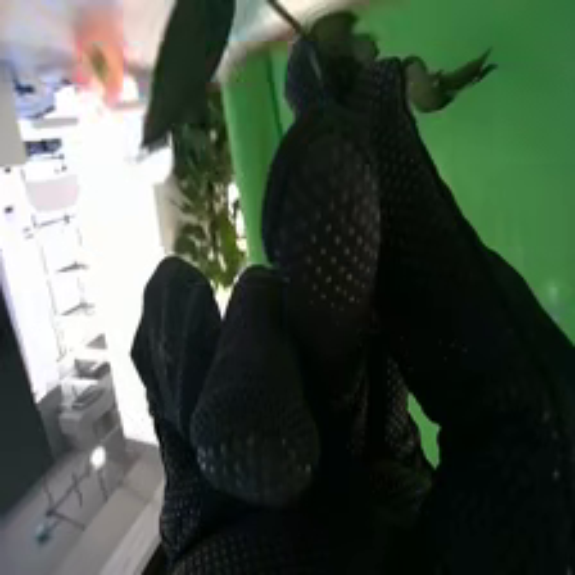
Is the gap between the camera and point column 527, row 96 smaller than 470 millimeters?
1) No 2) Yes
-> 1) No
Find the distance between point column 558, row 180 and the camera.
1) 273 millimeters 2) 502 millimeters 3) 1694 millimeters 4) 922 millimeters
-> 4) 922 millimeters
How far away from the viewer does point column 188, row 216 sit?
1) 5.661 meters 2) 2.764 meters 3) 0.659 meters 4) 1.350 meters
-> 2) 2.764 meters
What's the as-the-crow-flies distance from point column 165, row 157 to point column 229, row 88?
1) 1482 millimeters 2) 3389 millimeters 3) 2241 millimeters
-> 1) 1482 millimeters
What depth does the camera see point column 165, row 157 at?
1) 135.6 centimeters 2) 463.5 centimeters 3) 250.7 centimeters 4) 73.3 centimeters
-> 3) 250.7 centimeters
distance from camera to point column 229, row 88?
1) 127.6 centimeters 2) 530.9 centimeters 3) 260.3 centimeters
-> 1) 127.6 centimeters
